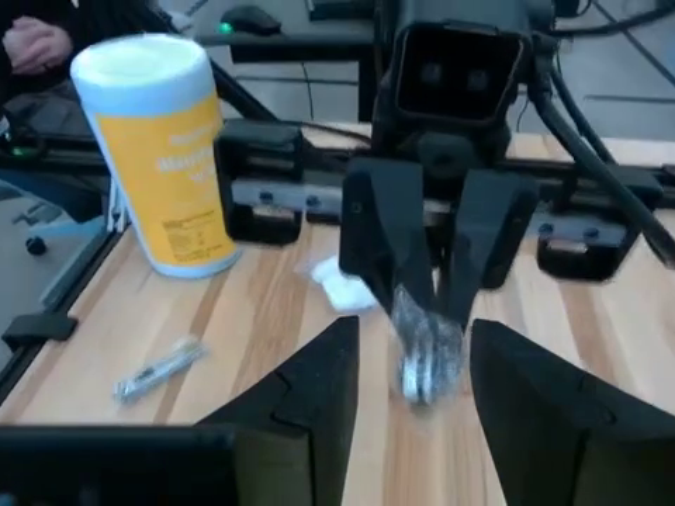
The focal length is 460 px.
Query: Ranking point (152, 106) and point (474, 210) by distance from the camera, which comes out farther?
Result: point (152, 106)
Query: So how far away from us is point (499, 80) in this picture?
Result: 176 mm
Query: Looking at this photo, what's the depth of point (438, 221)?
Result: 195 mm
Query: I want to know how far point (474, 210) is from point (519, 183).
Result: 21 mm
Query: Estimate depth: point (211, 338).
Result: 443 mm
